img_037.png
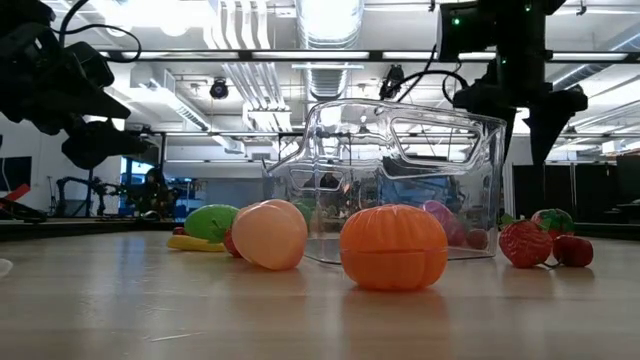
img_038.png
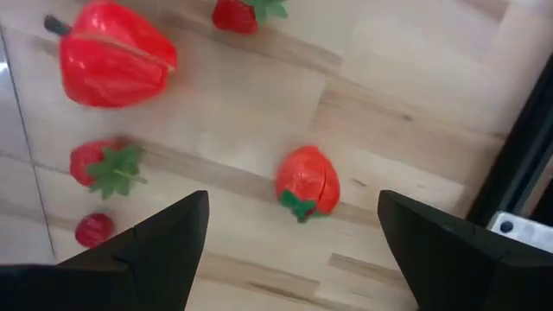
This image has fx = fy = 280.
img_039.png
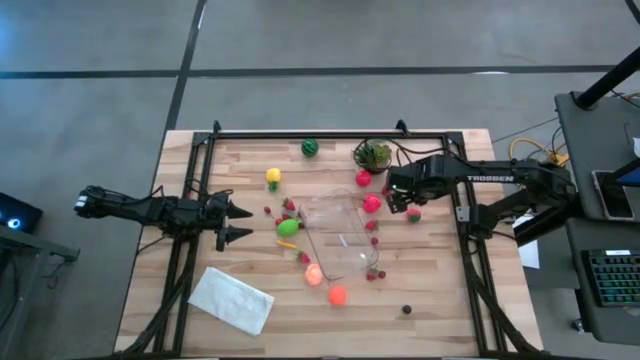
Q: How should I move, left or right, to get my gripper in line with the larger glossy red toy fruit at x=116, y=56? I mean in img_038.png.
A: Left.
